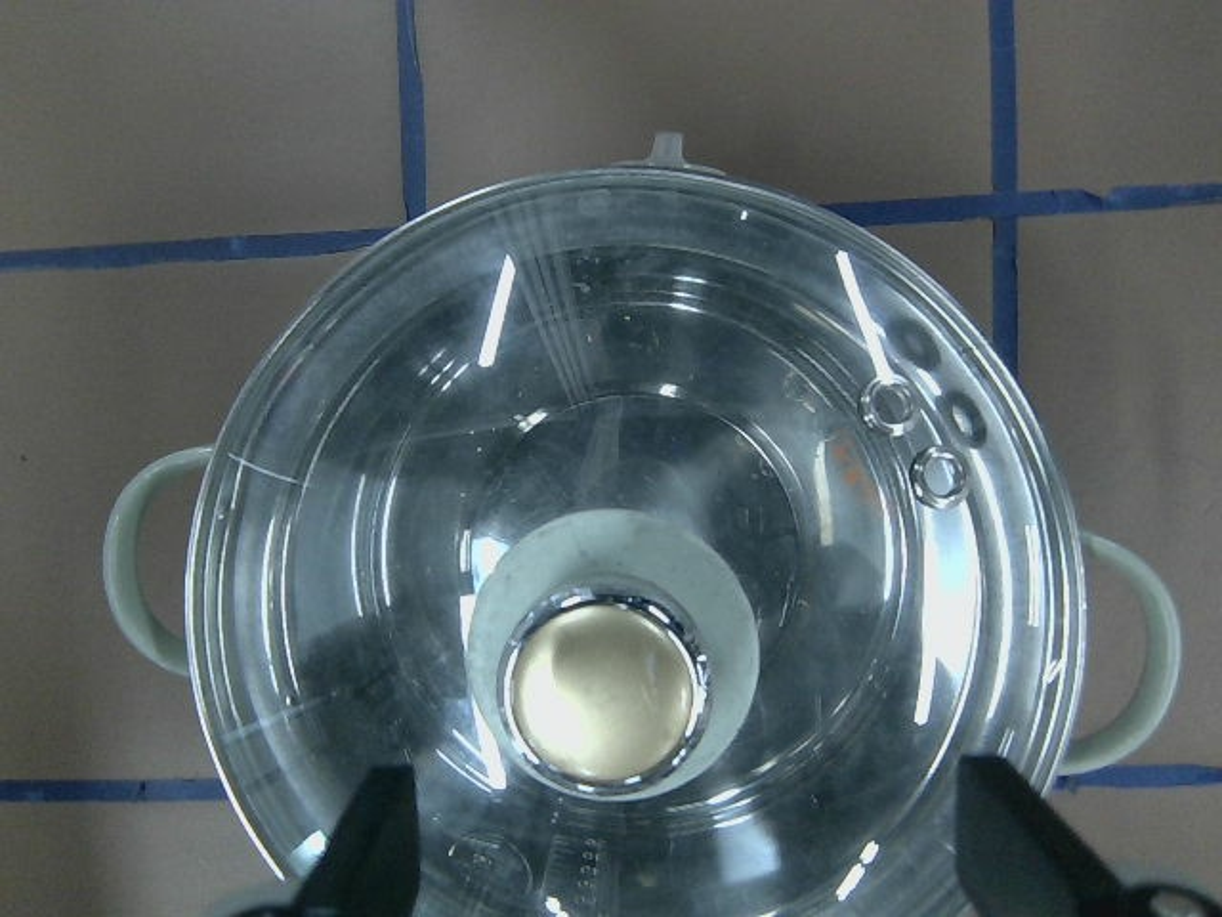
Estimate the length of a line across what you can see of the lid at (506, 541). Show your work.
Actual span ≈ 23.0 cm
Opposite edges: (193, 541), (1075, 541)
Span in pixels = 1075 - 193 = 882 px
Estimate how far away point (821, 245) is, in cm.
22.6
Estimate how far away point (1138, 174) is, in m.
0.350
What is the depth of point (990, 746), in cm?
24.3
